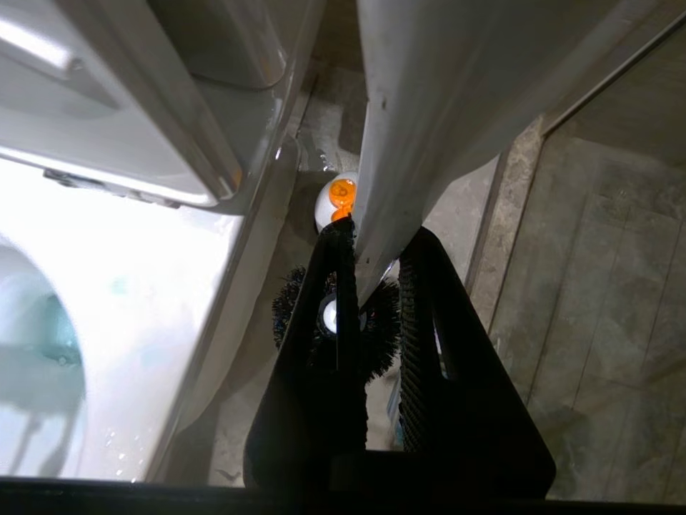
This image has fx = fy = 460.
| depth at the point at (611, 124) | 25.3 inches |
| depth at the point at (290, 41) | 11.8 inches |
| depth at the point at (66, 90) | 7.0 inches |
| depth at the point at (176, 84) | 7.3 inches |
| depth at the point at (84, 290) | 12.6 inches |
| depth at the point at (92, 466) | 12.3 inches |
